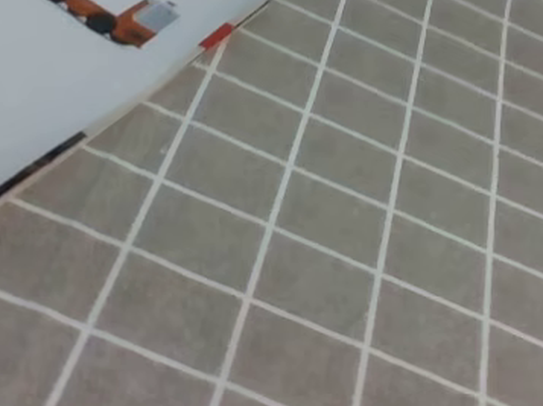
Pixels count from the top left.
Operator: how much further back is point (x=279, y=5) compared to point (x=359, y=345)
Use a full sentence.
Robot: Point (x=279, y=5) sits deeper in the scene than point (x=359, y=345), by 0.128m.
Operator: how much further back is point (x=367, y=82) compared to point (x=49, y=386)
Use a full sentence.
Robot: Point (x=367, y=82) sits deeper in the scene than point (x=49, y=386), by 0.172m.
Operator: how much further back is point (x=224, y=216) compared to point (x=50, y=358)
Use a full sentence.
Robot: Point (x=224, y=216) sits deeper in the scene than point (x=50, y=358), by 0.069m.
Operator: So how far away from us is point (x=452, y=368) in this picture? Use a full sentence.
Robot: Measured from the camera, point (x=452, y=368) is 0.355m away.
